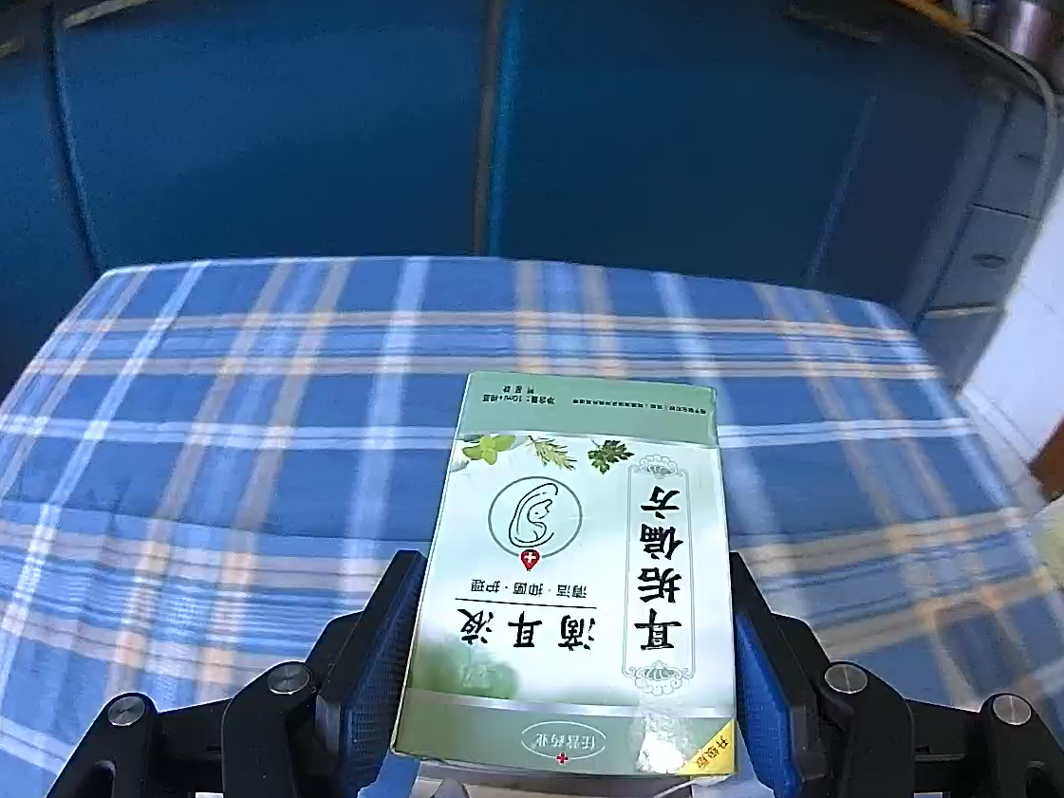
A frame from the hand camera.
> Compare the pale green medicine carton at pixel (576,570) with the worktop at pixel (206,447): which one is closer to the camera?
pale green medicine carton
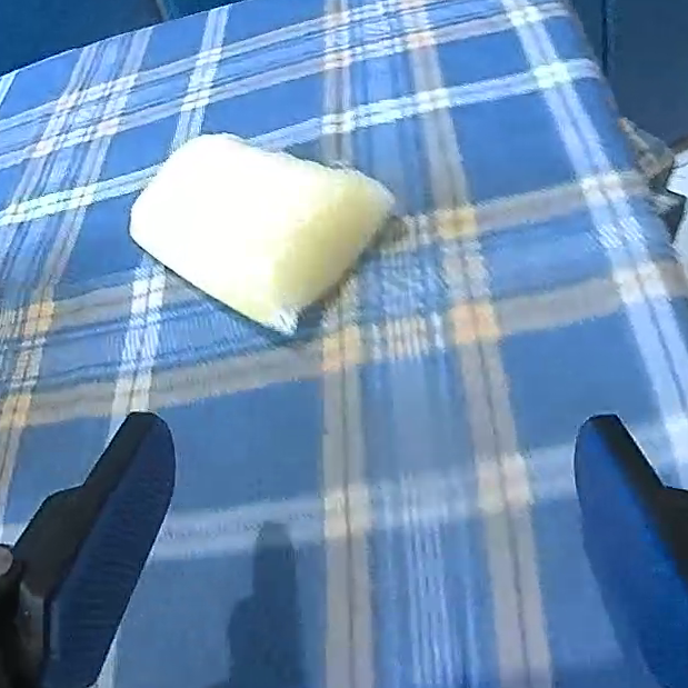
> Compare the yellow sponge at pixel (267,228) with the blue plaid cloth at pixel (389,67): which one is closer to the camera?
yellow sponge
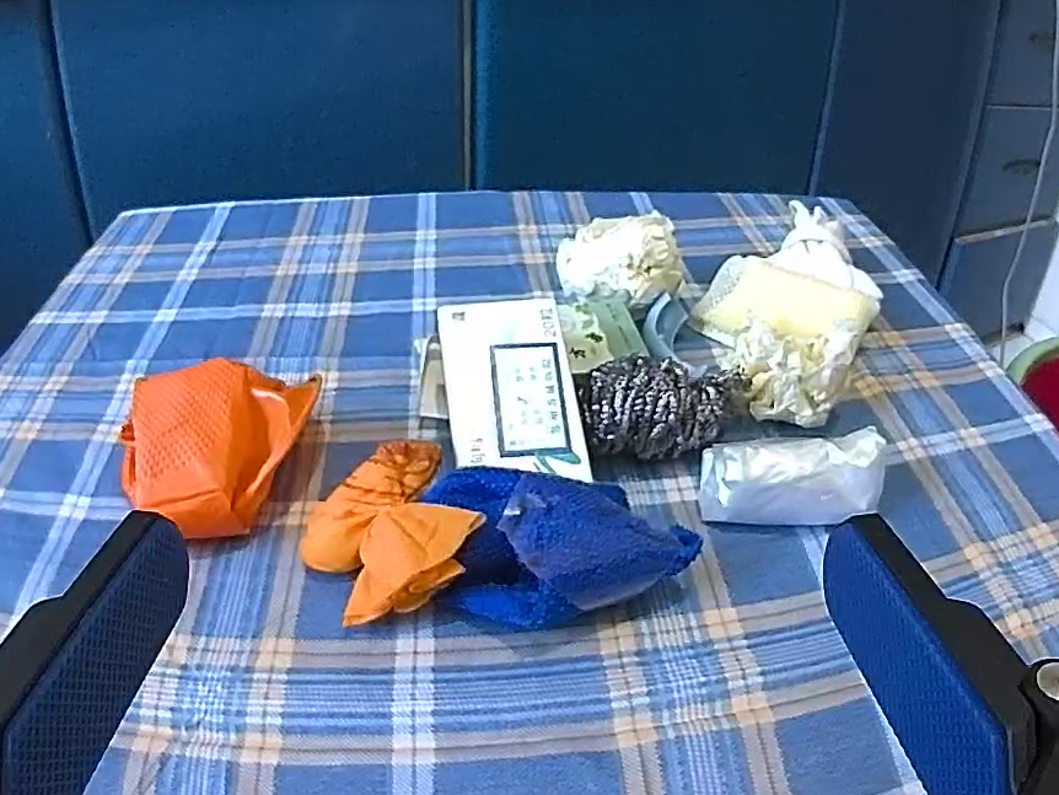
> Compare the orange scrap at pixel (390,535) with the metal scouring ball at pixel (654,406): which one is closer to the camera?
orange scrap
